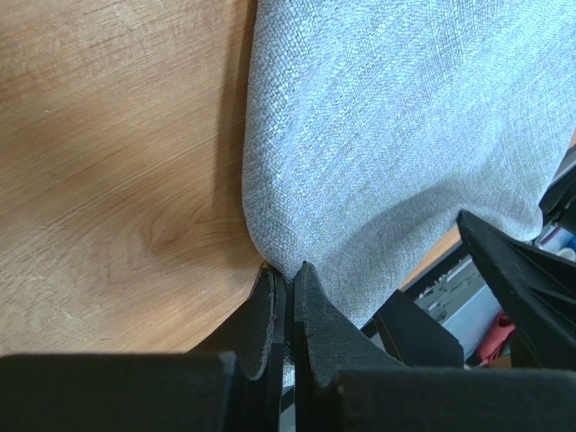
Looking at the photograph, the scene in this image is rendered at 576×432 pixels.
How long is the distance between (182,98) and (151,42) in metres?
0.016

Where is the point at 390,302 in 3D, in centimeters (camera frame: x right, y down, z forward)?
(5.3, 4.5, 22.5)

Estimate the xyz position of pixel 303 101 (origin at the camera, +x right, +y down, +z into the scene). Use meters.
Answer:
(0.004, -0.032, 0.122)

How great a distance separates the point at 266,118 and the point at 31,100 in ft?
0.180

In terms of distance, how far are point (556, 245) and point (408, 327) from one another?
0.483 metres

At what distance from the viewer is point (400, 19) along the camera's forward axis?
131 millimetres

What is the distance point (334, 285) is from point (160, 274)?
0.230 ft

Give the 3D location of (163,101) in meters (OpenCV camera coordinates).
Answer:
(-0.029, -0.027, 0.102)

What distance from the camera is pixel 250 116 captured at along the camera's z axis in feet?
0.384

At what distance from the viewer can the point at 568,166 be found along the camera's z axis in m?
0.424

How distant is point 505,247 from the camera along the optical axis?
0.634 feet

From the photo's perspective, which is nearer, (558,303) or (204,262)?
(204,262)

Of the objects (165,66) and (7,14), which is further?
(165,66)

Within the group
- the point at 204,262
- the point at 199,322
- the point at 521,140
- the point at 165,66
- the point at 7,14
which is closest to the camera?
the point at 7,14

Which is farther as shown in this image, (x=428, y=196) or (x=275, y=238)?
(x=428, y=196)

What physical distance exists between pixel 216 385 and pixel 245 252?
129mm

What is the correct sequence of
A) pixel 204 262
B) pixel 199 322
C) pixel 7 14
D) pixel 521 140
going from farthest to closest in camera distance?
pixel 521 140
pixel 199 322
pixel 204 262
pixel 7 14

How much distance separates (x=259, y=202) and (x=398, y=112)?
0.206 ft

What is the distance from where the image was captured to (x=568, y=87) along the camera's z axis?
22.7 centimetres

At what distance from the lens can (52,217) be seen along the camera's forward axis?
0.101 m

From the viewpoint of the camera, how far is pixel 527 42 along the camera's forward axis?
0.185 meters

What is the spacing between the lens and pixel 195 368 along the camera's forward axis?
33 mm

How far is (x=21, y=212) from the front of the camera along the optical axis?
0.314 feet
